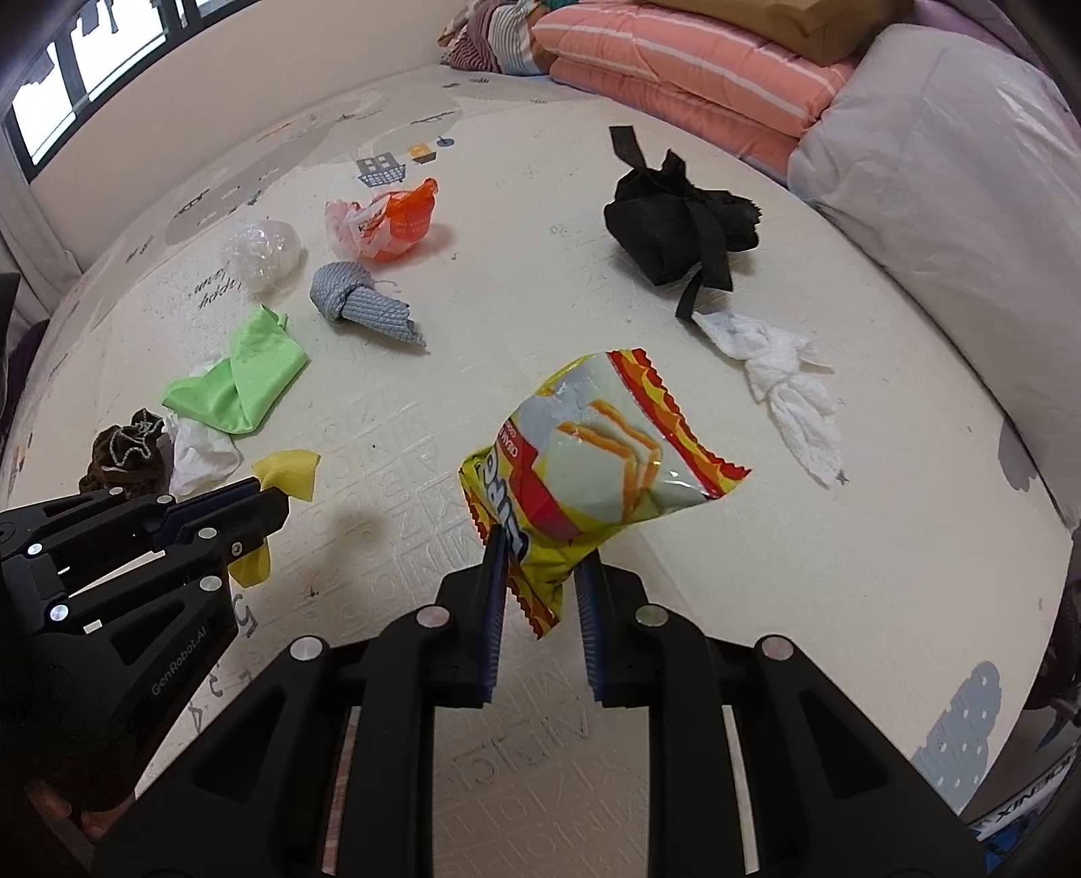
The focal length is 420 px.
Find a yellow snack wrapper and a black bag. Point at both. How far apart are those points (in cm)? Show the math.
Yellow snack wrapper: at (598, 452), depth ≈ 8.9 cm
Black bag: at (669, 223), depth ≈ 23.0 cm
Offset in the image plane ≈ 15.4 cm
Depth offset = 23.0 - 8.9 = 14.1 cm
Distance = √(offset in the image plane² + depth offset²) = √(15.4² + 14.1²) = 20.9 cm
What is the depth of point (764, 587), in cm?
17.2
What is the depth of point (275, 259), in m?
0.282
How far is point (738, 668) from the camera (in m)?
0.063
